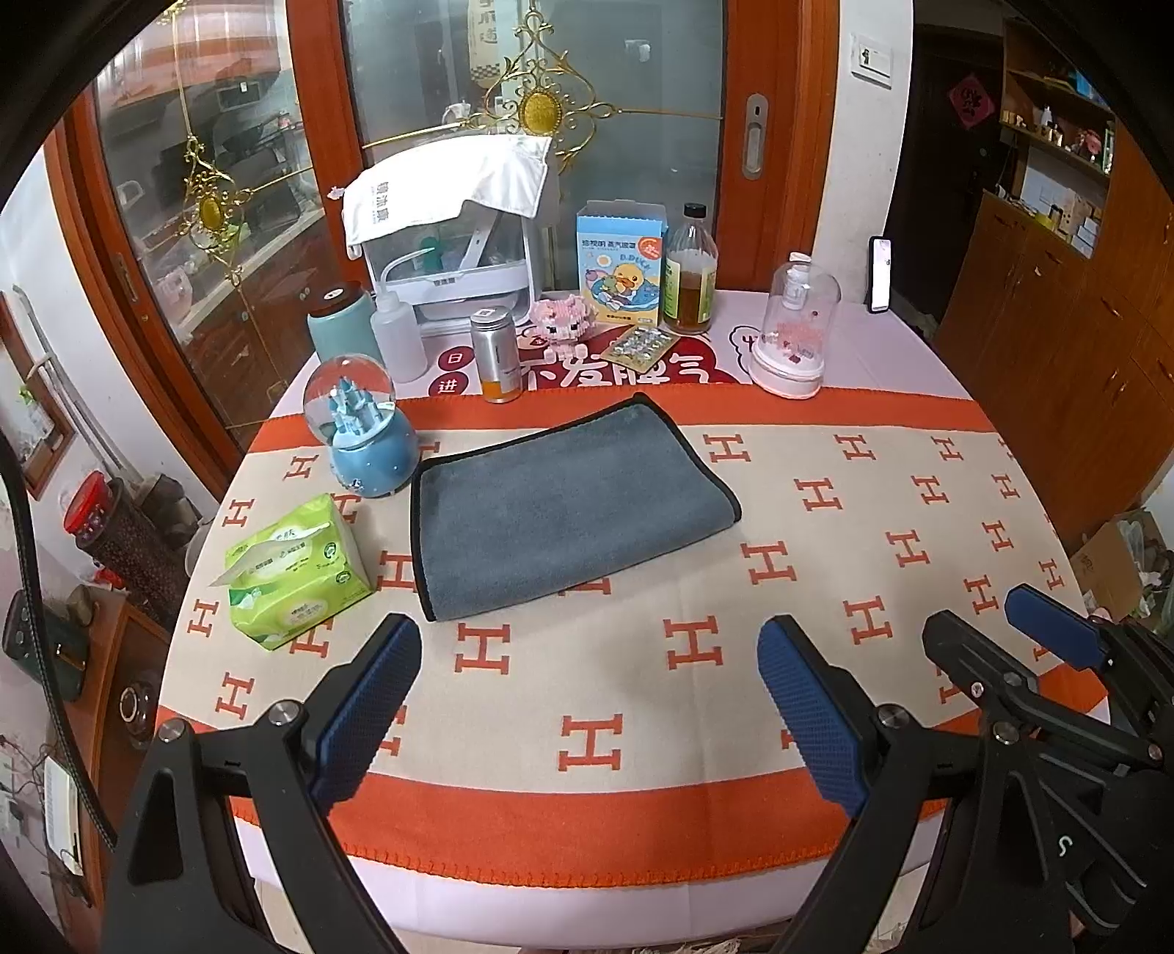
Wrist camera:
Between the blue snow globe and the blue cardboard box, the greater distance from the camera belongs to the blue cardboard box.
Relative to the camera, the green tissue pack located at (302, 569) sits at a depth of 330 mm.
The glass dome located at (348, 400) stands 137 mm high.
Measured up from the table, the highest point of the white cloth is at 289 mm.
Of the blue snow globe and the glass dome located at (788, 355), the glass dome is taller.
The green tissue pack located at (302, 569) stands 93 mm high.
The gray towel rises 30 mm from the table.
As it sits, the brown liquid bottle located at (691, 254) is 187 mm tall.
